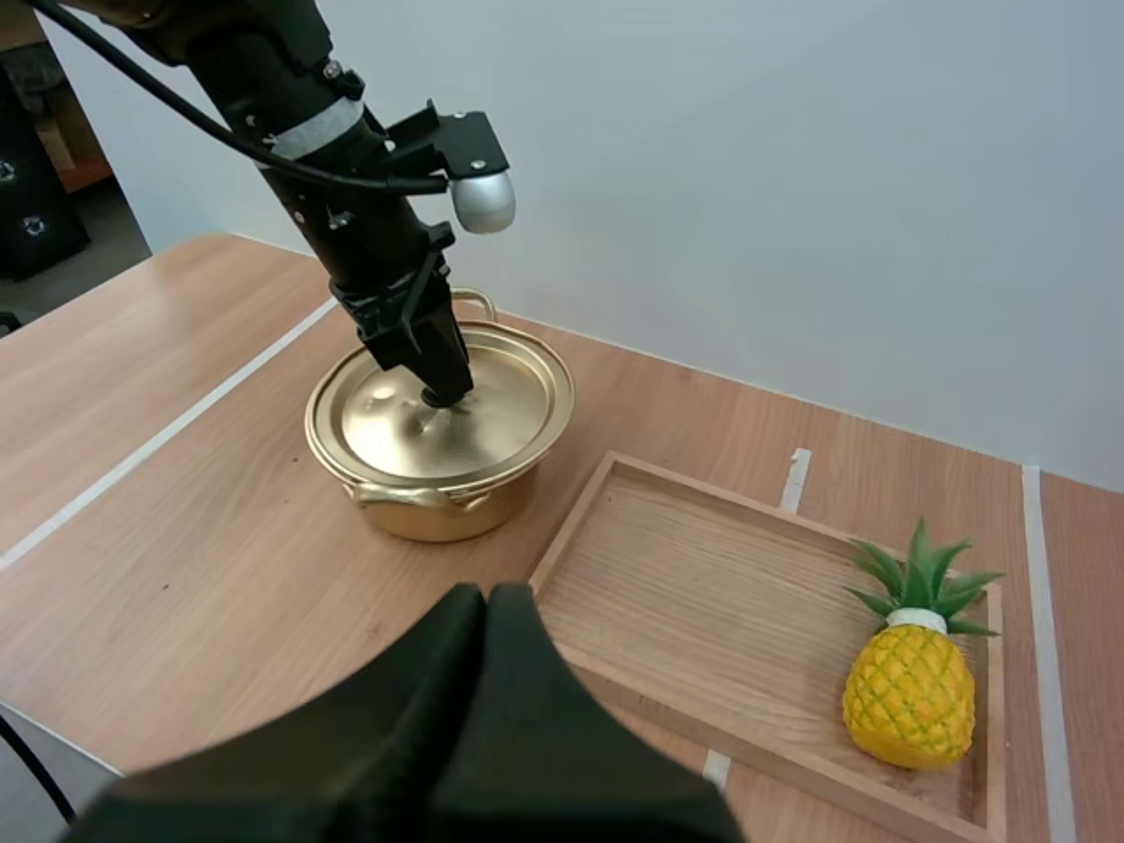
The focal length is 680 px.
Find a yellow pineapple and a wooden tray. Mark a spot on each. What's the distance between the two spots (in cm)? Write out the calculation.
Yellow pineapple: at (910, 689), depth ≈ 32.1 cm
Wooden tray: at (696, 605), depth ≈ 41.6 cm
Offset across the image ≈ 8.6 cm
Depth offset = 41.6 - 32.1 = 9.5 cm
Straight-line distance = sqrt(offset across the image^2 + depth offset^2) = sqrt(8.6^2 + 9.5^2) = 12.8 cm
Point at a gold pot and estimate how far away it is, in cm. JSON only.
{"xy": [439, 475], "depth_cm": 40.0}
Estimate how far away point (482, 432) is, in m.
0.425
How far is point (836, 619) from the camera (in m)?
0.411
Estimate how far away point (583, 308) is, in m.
0.611
